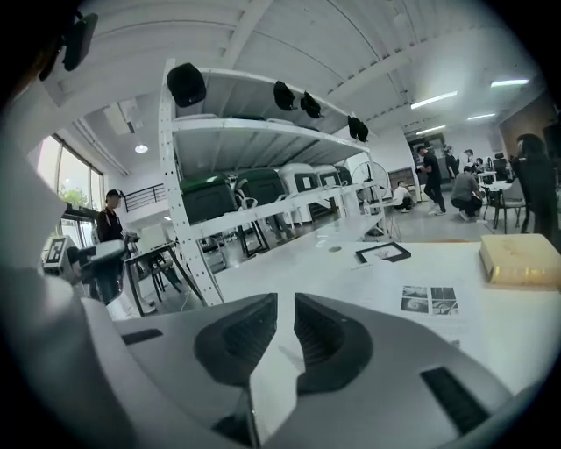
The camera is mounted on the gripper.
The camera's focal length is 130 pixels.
(1) Figure out the depth difference between the surface at [275, 252] and the closer surface at [385, 245]
[centimetres]
Solution: 72.6
(2) What distance separates the surface at [261, 245] from the camera? [centimetres]
Solution: 290.7
(3) I'm trying to figure out if the surface at [260, 232] or the surface at [309, 181] is closer to the camera. Which?
Solution: surface at [309, 181]
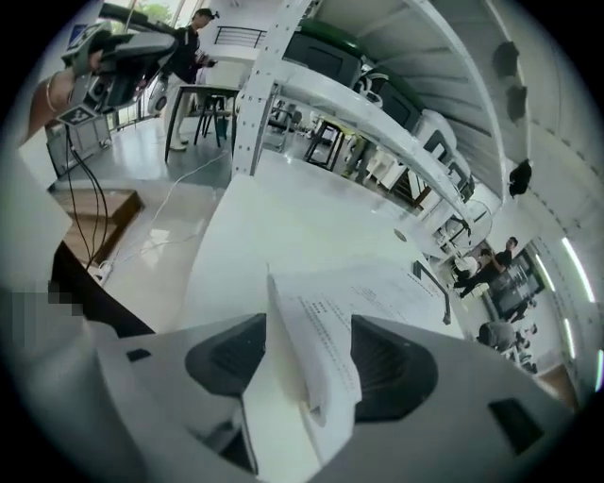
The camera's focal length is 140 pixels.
(4) Figure out the depth difference between the surface at [405, 224] and the closer surface at [220, 238]
[centimetres]
Solution: 83.3
(5) What distance separates the surface at [377, 189] from the camera? [centimetres]
Solution: 326.9
(6) I'm trying to figure out if the surface at [193, 224] or the surface at [244, 260] is closer to the camera. Which?
Solution: surface at [244, 260]
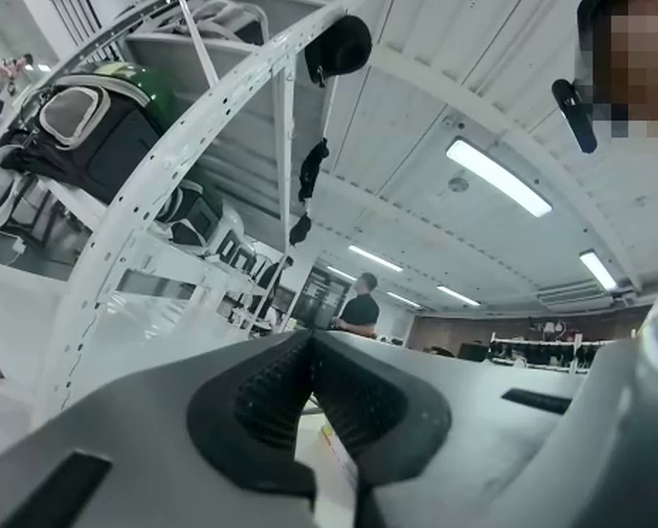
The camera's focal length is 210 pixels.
(7) Figure out the depth difference between the surface at [349, 229] and the closer surface at [455, 165]
[centimetres]
Solution: 250.4
(8) What distance separates the surface at [326, 173] from the camera? [centimetres]
Solution: 297.9
(9) I'm trying to figure out if the surface at [353, 101] or the surface at [491, 217] is closer to the camera. Which?
Solution: surface at [353, 101]
